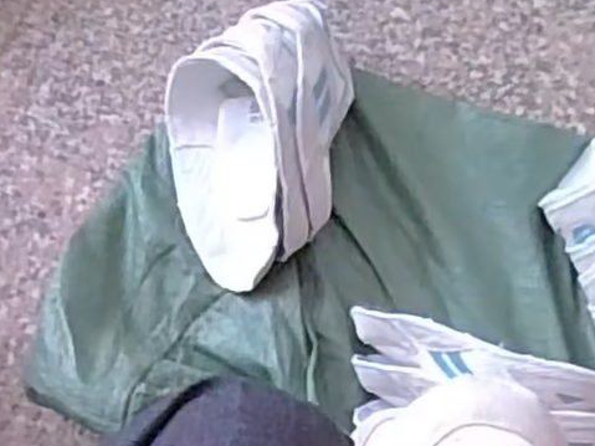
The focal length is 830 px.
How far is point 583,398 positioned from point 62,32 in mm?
648

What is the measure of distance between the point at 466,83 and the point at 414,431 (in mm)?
605

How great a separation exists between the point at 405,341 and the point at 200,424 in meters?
0.371

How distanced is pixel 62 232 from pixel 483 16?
51.0 centimetres

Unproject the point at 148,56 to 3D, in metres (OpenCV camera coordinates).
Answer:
(-0.163, -0.179, 0.908)

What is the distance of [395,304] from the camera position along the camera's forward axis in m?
0.806

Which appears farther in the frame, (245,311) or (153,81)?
(153,81)

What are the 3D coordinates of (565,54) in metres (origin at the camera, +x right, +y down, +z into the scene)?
(0.287, -0.180, 0.925)

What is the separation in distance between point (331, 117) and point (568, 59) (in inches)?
11.91

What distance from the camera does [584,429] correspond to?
64.2 cm

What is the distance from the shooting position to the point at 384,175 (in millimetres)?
849

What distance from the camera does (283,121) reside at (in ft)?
2.443

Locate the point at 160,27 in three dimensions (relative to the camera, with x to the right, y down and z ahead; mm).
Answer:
(-151, -213, 921)

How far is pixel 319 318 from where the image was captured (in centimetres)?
77.9

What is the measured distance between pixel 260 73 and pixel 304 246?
0.557 feet

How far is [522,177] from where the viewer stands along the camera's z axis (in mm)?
846

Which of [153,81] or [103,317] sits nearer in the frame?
[103,317]

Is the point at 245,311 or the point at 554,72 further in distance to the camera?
the point at 554,72

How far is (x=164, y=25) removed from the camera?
92.3cm

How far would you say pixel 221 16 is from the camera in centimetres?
93.0

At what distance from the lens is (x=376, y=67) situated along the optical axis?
913 mm
